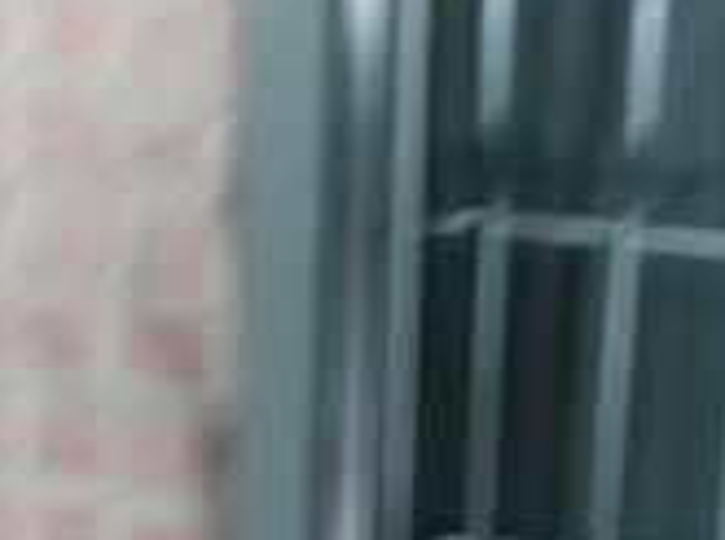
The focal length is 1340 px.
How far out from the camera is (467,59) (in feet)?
1.051

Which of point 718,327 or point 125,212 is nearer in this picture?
point 125,212

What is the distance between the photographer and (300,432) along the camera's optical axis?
25.2 cm

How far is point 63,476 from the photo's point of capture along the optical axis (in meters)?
0.285

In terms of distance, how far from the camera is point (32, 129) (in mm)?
277

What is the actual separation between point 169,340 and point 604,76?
120 millimetres

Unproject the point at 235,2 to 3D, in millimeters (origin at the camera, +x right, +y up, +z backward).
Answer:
(-23, 50, -253)

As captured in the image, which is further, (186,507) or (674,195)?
(674,195)

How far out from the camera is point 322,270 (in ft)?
0.806

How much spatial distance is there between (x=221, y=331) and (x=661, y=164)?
0.373ft

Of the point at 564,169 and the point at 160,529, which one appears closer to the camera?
the point at 160,529

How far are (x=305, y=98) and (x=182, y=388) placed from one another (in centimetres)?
7.1

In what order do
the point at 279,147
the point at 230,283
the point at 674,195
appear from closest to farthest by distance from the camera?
the point at 279,147
the point at 230,283
the point at 674,195

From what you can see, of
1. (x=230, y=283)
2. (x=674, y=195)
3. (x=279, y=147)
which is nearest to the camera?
(x=279, y=147)

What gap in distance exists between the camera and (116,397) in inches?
10.90

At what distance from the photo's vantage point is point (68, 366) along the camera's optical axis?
280 millimetres

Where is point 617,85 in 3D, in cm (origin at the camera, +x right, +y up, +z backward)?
(6.1, 4.4, -31.6)

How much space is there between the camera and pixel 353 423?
0.250 m

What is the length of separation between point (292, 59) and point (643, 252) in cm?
11.9

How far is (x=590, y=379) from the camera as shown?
32.9cm

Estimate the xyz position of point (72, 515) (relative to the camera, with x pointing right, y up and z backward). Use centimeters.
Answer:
(-5.9, -5.1, -28.7)

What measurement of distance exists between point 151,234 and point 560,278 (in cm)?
10.3
